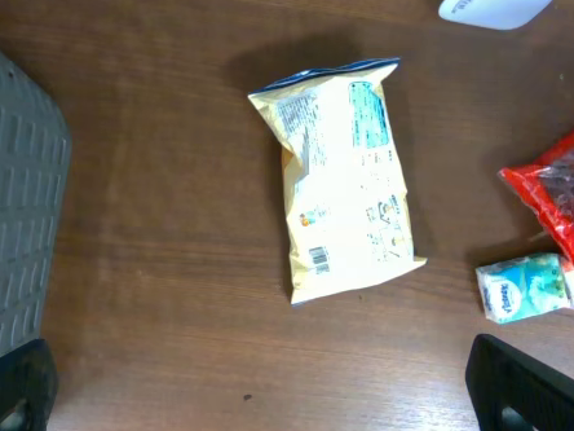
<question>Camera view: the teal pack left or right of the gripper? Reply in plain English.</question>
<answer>That's right.</answer>
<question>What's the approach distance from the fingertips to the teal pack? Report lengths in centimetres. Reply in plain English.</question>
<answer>Roughly 25.8 centimetres ahead of the tips.</answer>
